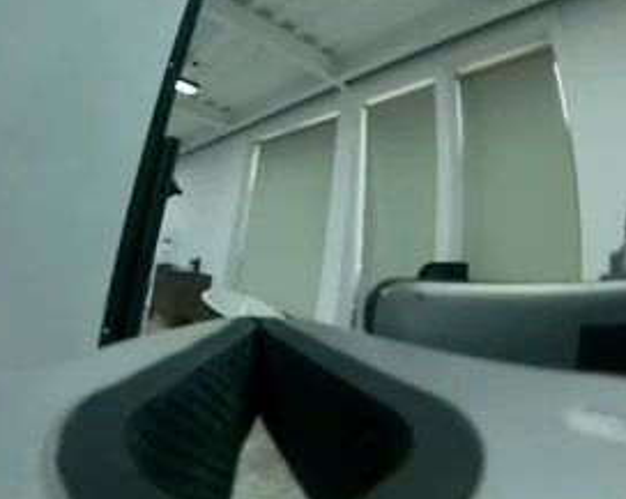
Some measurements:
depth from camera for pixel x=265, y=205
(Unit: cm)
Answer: It's about 350.3 cm away.
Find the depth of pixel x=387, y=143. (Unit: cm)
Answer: Its depth is about 259.5 cm.
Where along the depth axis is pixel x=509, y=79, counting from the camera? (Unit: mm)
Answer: I'd say 1964 mm.
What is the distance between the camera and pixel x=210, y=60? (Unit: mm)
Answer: I'd estimate 2736 mm.
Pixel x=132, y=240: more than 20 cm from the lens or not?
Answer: yes
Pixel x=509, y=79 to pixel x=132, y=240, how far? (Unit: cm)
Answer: That's roughly 242.3 cm.
